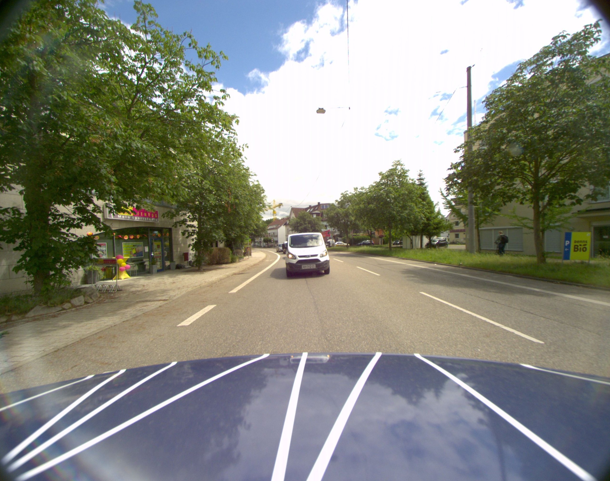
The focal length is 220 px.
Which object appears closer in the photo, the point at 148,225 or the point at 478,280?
the point at 478,280

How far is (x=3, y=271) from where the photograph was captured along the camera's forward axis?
776cm

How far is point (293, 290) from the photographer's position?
24.7 ft

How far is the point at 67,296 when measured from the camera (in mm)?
7057

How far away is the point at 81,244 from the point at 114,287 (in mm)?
3555

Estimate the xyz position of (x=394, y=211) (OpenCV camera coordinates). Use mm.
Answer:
(7992, -2576, 19498)

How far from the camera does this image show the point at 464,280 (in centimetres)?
860

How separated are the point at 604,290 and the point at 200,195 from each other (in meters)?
17.8

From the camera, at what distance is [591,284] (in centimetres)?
649

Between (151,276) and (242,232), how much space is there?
1002 cm

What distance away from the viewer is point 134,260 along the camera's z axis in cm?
1245

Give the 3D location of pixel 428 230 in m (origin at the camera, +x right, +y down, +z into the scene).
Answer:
(13.85, -1.09, 24.41)

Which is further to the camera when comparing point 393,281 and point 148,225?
point 148,225

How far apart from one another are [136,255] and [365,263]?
552 inches

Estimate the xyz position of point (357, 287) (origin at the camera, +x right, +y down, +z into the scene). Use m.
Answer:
(1.86, 1.67, 7.58)

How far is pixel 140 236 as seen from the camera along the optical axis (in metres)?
14.7

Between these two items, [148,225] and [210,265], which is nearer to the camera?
[148,225]

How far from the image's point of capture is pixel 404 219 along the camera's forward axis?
18.6 metres

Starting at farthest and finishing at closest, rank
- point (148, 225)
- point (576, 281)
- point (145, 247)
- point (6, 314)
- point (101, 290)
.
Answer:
point (145, 247) > point (148, 225) > point (101, 290) > point (576, 281) > point (6, 314)

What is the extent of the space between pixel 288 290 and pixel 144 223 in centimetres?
1066

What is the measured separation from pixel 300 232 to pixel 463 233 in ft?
123

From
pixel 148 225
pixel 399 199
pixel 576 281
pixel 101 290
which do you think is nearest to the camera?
pixel 576 281

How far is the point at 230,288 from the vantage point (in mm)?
8929
